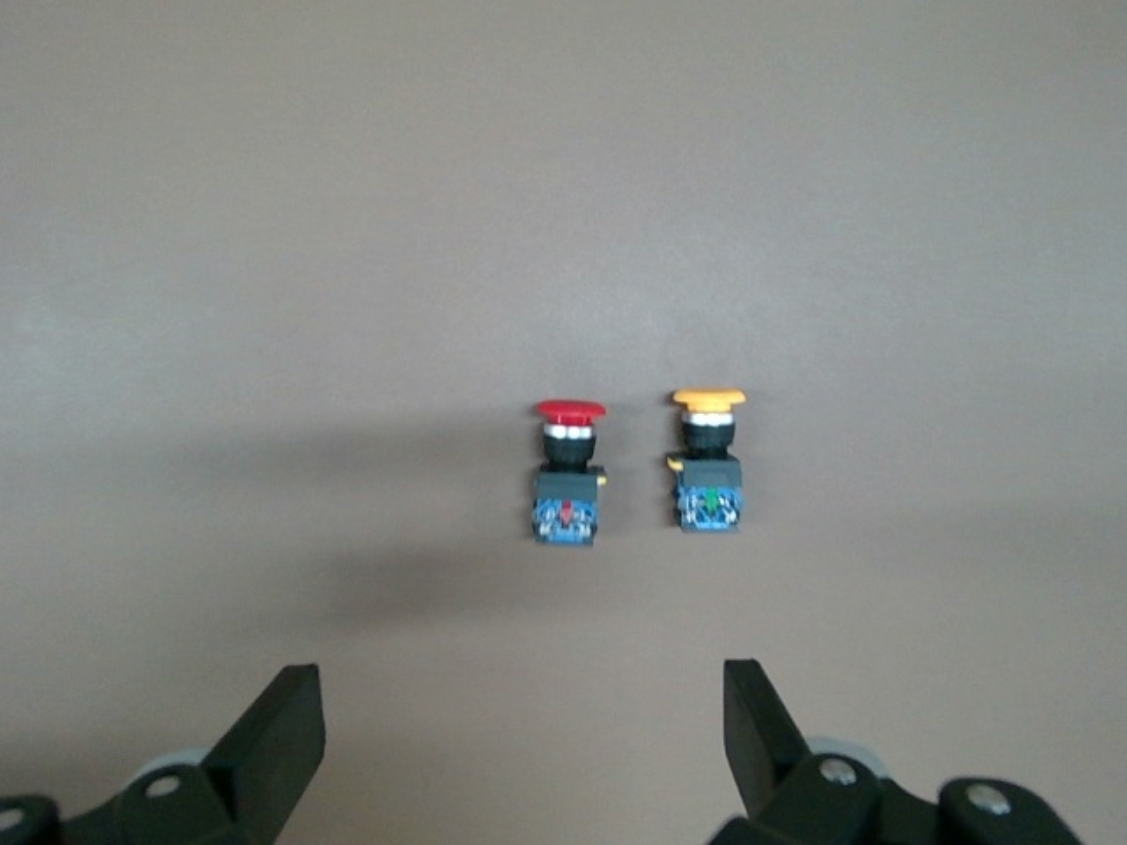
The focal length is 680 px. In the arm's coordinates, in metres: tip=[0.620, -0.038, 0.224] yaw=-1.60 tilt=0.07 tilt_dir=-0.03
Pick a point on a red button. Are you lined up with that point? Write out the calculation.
Red button: at (567, 477)
Spot straight below the gripper: (544, 518)
Error right in the picture ~ 0.012 m
Error up in the picture ~ 0.022 m
Picture right, in the arm's axes = (cos(yaw), sin(yaw)) = (cos(-1.60), sin(-1.60)) = (-0.029, -1.000)
Picture up, in the arm's axes = (-sin(yaw), cos(yaw)) = (1.000, -0.029)
Move = error right * picture right + error up * picture up = 0.012 * (-0.029, -1.000) + 0.022 * (1.000, -0.029) = (0.022, -0.013) m
New position = tip + move = (0.620, -0.038) + (0.022, -0.013) = (0.642, -0.051) m
Distance to move = sqrt(0.022**2 + (-0.013)**2) = 0.026 m
Lined up (within 0.02 m)? 0.026 >= 0.02, so no
